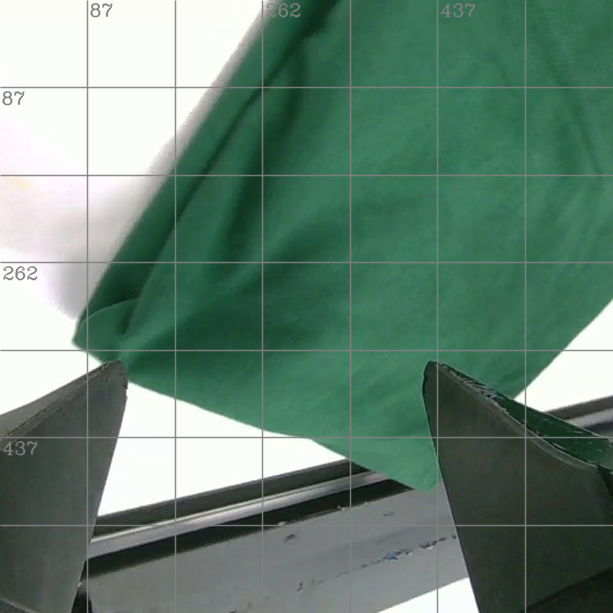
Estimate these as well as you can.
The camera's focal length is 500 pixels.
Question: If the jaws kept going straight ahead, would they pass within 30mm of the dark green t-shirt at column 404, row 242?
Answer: No

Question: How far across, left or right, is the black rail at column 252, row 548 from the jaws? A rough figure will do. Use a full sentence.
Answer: In the left-right direction, the black rail at column 252, row 548 is displaced from the claw by 11mm to the left.

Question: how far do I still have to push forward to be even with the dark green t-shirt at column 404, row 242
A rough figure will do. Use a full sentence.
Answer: The dark green t-shirt at column 404, row 242 lies ahead of the gripper tips, along the gripper axis, by 71mm.

